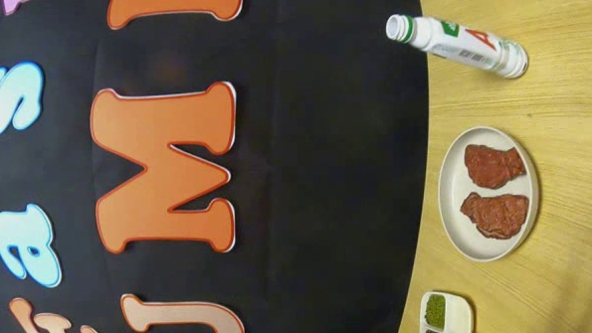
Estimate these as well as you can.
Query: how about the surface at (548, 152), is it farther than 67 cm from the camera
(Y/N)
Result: N
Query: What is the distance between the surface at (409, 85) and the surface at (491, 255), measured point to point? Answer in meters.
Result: 0.432 m
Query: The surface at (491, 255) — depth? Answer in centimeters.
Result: 37.5 cm
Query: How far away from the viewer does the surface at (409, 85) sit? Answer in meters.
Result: 0.646 m
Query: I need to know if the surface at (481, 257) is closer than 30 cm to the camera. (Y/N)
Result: N
